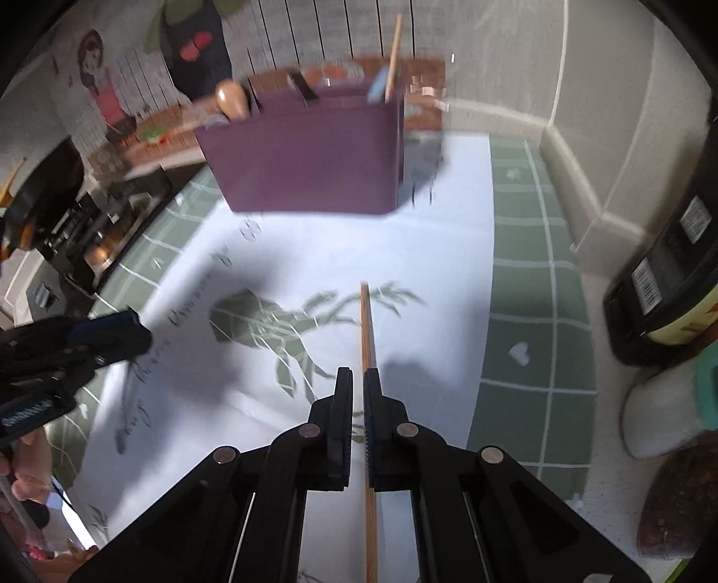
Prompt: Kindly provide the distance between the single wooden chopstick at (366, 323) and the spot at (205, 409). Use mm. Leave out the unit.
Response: 129

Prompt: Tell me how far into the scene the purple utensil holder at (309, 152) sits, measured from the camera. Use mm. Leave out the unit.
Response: 191

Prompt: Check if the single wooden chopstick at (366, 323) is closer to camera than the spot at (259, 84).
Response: Yes.

